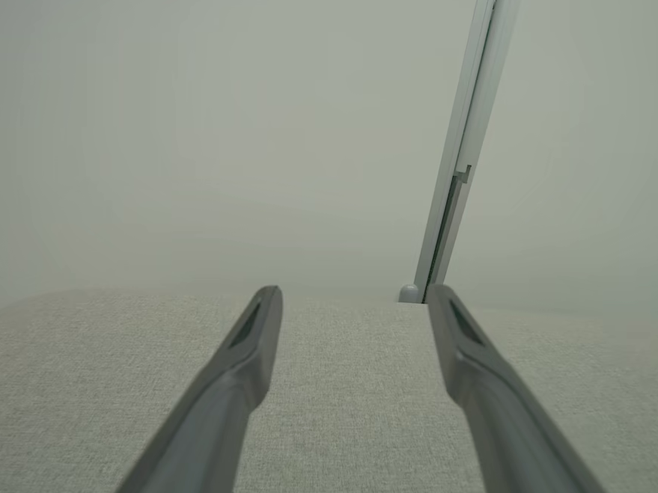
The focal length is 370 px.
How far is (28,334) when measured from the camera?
343 millimetres

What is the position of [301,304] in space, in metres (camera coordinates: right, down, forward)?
(-0.032, 0.069, 0.430)

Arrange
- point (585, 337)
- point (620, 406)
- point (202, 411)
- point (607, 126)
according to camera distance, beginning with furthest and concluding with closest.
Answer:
point (607, 126) → point (585, 337) → point (620, 406) → point (202, 411)

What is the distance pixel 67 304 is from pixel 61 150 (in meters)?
0.401

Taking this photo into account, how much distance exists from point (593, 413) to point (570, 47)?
630 millimetres

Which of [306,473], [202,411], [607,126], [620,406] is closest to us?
[202,411]

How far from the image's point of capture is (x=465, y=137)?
2.212 ft

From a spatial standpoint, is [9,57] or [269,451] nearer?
[269,451]

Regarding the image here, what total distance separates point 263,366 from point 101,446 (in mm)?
214

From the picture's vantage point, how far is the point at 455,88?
2.109ft

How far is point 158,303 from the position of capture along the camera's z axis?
0.412 metres

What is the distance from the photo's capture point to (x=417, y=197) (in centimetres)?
71.2

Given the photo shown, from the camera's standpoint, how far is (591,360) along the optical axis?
1.150ft

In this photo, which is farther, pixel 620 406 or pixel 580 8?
pixel 580 8

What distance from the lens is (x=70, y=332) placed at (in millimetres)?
344

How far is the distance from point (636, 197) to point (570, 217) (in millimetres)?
147

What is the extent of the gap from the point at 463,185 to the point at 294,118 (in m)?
0.340

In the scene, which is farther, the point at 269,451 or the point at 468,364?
the point at 269,451

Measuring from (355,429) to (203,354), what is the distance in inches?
5.85

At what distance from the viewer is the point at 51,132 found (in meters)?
0.663

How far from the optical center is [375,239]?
0.742 meters

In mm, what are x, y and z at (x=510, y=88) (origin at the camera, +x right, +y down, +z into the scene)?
(323, -283, 640)

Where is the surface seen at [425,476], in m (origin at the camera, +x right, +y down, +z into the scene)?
(0.060, 0.145, 0.215)
